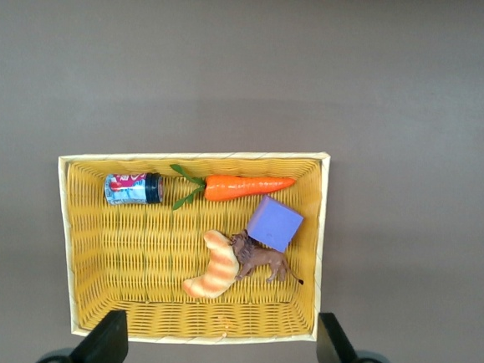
does the gripper's pointing line pass within 3 cm of the purple block seen at column 273, row 225
Answer:
No
Operator here: in the gripper camera, should I jog up or down to aim at the small can seen at column 130, row 188? Tell me briefly.
Answer:
The answer is up.
Is the separation between the yellow basket seen at column 132, row 254 and the tool tip below 77 cm?
Answer:
Yes
What's the hand-relative offset to the carrot seen at column 220, row 187? In centimetres, please. Tell me briefly.
Answer:
2.7 cm to the left, 4.3 cm up and 34.1 cm forward in the hand's frame.
